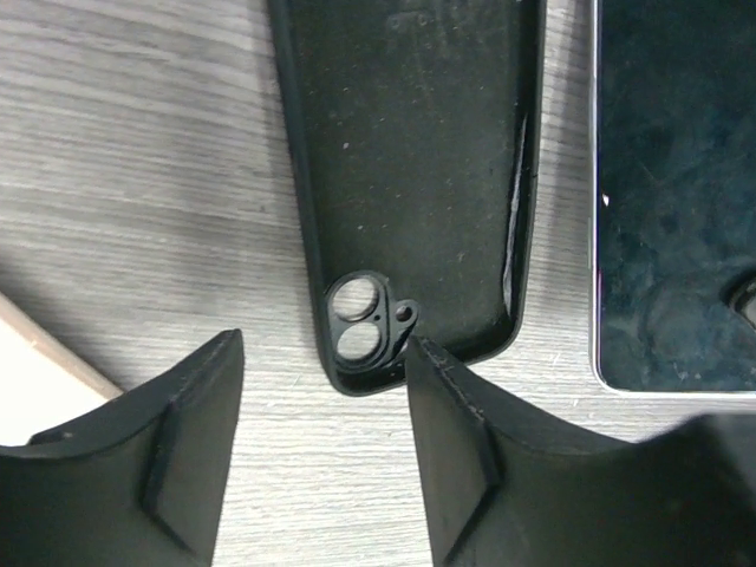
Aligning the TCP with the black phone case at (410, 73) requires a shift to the right.
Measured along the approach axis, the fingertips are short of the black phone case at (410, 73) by 57mm.
